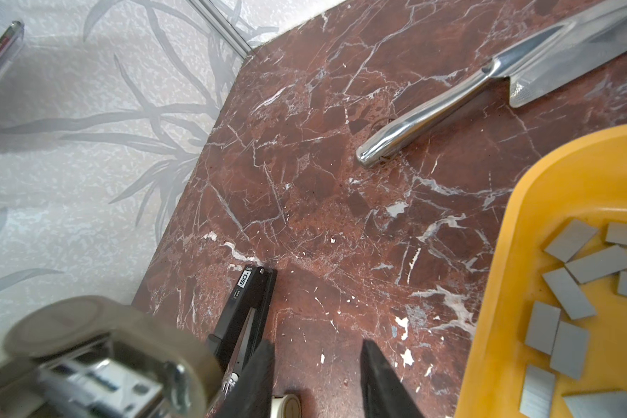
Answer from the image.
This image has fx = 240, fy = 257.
Operator: If the gripper pushed the black stapler at [249, 312] sideways away from itself, which way would the black stapler at [249, 312] slide, left or right, from the camera's view?
Robot: left
Operator: If this photo is mirrored horizontally, which side of the metal trowel at [461, 99] will the black stapler at [249, 312] be on, right or left?
Robot: right
Operator: A card covers exactly one half of the image, left or right. Which half must it be if the metal trowel at [461, 99] is showing?
Robot: left
